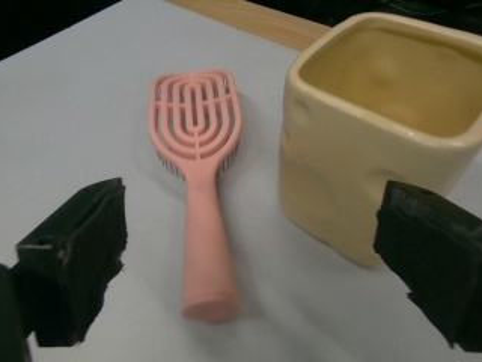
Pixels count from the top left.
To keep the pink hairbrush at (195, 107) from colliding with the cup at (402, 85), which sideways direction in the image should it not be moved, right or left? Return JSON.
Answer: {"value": "right"}
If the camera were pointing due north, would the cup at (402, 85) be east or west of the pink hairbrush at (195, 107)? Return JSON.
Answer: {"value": "east"}
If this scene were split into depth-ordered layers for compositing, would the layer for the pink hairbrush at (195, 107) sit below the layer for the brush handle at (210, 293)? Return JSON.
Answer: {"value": "yes"}
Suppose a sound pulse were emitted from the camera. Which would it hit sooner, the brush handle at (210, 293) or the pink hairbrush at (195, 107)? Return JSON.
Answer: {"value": "the brush handle"}
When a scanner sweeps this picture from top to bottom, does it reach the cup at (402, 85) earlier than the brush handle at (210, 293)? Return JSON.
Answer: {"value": "yes"}
